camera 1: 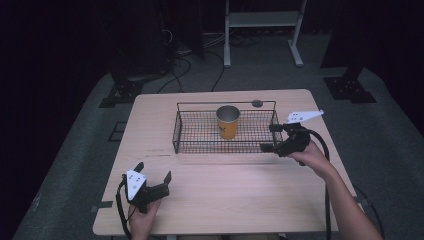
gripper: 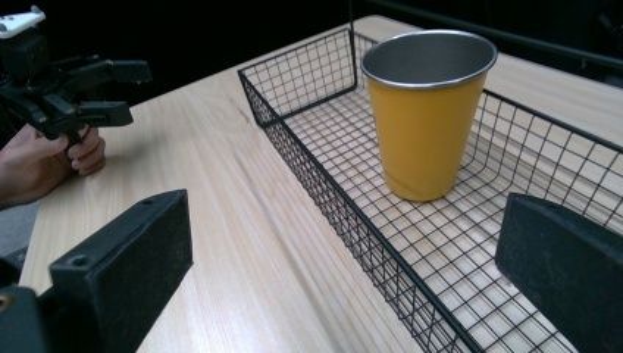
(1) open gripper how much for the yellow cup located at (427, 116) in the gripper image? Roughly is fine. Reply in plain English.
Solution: To fit around the yellow cup located at (427, 116) in the gripper image, the fingers should spread 3 inches.
